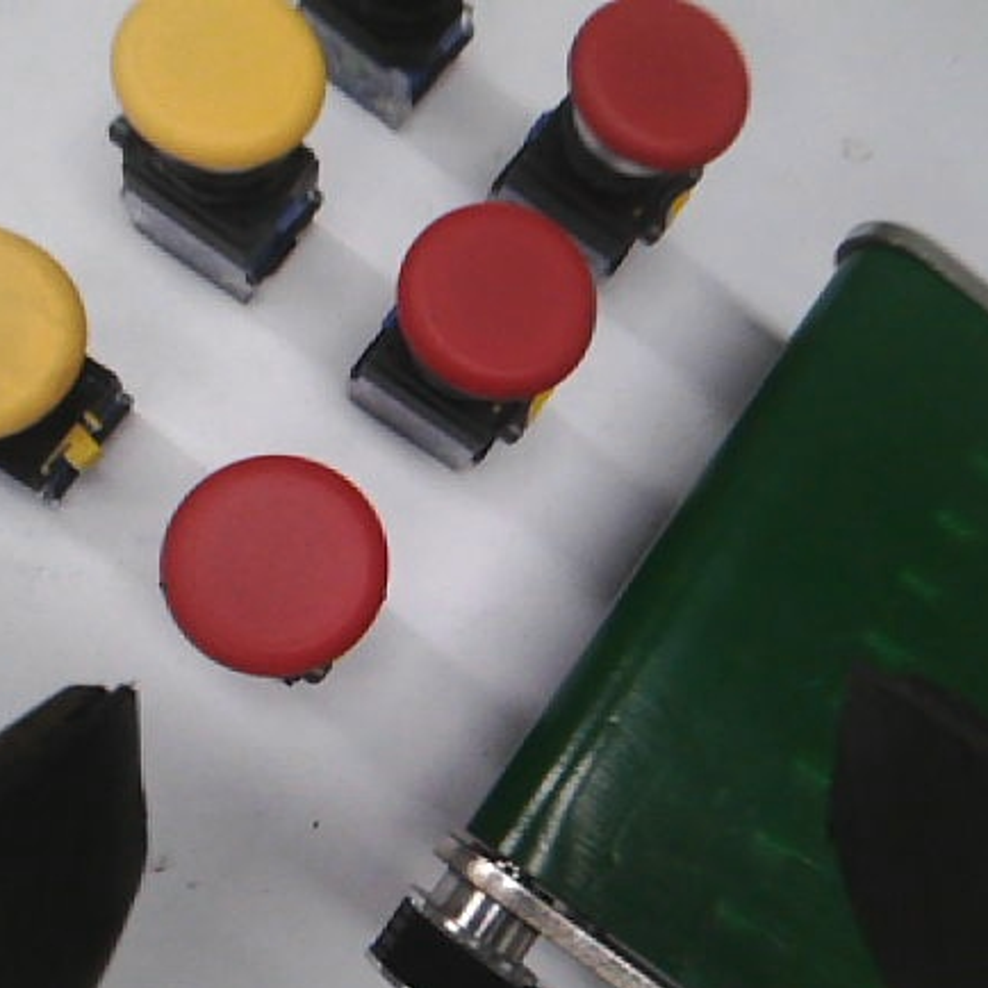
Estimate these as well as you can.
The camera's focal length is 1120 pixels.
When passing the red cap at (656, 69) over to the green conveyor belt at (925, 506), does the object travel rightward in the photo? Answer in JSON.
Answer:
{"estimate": "yes"}
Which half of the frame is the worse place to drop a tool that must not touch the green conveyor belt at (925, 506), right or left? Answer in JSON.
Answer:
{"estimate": "right"}
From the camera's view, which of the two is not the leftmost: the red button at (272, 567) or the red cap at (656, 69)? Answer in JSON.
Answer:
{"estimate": "the red cap"}
